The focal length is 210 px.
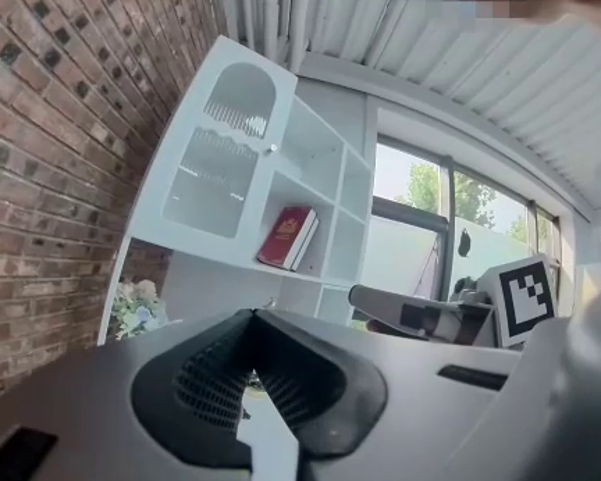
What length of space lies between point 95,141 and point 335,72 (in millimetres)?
1622

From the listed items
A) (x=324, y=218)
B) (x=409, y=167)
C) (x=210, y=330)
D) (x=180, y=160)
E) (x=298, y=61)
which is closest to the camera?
(x=210, y=330)

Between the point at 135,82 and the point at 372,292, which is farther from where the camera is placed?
the point at 135,82

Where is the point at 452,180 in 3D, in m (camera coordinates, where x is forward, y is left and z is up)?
(1.826, -1.491, 0.521)

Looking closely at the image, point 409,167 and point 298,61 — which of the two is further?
point 409,167

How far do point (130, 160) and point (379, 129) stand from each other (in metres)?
1.917

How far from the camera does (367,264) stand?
173.4cm

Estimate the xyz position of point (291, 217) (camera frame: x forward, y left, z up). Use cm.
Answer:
(89.3, 3.7, 9.7)

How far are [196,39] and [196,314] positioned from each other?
1481 mm

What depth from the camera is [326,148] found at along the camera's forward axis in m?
0.971

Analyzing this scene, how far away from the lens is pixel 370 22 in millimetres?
998

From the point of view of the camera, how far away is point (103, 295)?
583 millimetres

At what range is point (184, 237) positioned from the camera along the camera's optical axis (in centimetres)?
43.3

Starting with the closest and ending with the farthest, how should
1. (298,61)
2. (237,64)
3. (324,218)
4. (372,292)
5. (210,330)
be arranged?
(210,330), (372,292), (237,64), (324,218), (298,61)

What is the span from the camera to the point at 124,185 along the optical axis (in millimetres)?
552

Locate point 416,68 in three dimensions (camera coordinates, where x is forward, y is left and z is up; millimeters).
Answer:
(1300, -1014, 1314)

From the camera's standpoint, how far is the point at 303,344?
0.261 ft

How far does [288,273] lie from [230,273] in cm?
58.1

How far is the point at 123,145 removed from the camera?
480 millimetres

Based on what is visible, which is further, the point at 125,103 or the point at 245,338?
the point at 125,103

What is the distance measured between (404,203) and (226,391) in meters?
2.011

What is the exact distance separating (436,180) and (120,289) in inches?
96.71

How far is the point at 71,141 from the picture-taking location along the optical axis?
0.946ft
